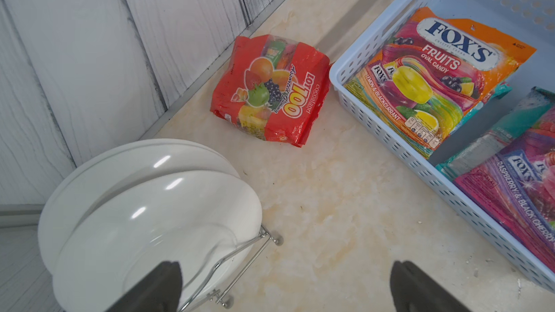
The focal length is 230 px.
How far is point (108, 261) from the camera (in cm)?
18.2
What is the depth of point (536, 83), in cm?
29.6
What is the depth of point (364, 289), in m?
0.298
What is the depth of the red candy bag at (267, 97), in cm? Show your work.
Real span ≈ 14.2 cm
Edge pixels: (252, 134), (291, 41)
Span in pixels = √((291 − 252)² + (134 − 41)²) = 101 px
Distance = focal length × real span / span in pixels = 230 × 14.2 / 101 = 32.3 cm
